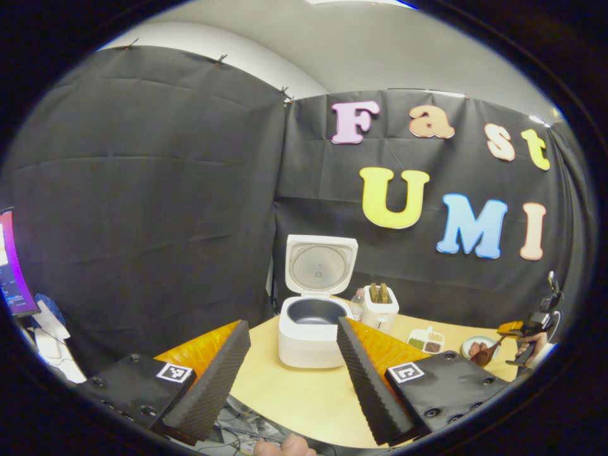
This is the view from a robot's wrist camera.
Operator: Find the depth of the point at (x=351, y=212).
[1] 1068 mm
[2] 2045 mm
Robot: 1
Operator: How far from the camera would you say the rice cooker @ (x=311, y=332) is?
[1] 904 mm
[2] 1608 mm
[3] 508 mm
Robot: 3
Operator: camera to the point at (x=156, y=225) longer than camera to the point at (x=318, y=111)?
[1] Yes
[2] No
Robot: 2
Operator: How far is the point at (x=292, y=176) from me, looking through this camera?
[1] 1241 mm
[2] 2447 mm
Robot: 1
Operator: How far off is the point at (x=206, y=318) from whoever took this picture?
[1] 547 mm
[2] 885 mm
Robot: 2
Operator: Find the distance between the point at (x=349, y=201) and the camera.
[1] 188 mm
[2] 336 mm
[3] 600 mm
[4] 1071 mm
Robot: 4
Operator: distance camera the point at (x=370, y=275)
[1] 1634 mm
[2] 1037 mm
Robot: 2
